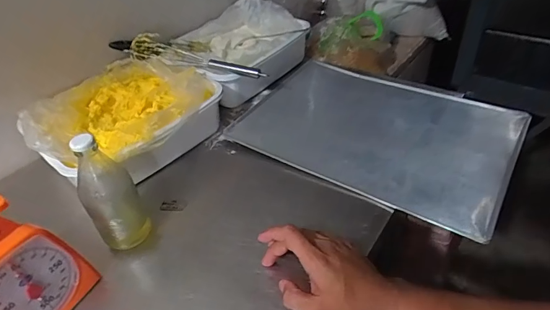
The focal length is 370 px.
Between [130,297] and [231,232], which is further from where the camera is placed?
[231,232]

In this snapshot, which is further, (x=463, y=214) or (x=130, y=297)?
(x=463, y=214)

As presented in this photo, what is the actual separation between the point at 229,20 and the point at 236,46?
0.261ft

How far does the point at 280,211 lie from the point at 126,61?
1.427ft

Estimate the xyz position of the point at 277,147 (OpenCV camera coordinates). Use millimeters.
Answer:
(4, -13, 622)

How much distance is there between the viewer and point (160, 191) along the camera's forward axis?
1.911 ft

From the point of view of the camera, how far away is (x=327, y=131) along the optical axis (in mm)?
657

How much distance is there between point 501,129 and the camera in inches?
25.75

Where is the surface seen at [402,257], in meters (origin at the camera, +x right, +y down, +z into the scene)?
(0.369, 0.297, 1.075)

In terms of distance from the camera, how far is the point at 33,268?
417mm

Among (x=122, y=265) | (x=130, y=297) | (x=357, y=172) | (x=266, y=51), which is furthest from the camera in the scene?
(x=266, y=51)

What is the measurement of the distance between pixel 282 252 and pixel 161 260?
0.561 ft

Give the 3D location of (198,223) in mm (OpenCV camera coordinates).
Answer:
(-112, 100, 543)

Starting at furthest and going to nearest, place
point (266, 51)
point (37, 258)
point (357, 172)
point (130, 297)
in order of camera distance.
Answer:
point (266, 51) → point (357, 172) → point (130, 297) → point (37, 258)

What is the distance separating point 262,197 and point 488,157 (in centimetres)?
36.5

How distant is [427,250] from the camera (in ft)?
3.537

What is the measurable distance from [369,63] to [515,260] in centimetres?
93.7

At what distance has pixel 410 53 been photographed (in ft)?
3.419

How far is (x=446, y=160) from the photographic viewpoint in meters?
0.596

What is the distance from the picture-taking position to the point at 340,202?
1.795ft

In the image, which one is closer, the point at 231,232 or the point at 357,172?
the point at 231,232

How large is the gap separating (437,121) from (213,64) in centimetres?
43.2

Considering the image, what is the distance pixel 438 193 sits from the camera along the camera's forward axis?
1.780ft
